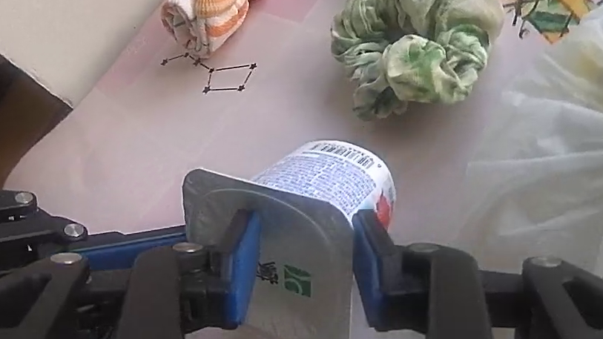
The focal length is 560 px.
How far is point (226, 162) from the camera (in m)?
0.292
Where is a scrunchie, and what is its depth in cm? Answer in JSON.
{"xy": [414, 39], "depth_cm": 22.8}
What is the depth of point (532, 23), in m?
0.248
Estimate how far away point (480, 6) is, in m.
0.231
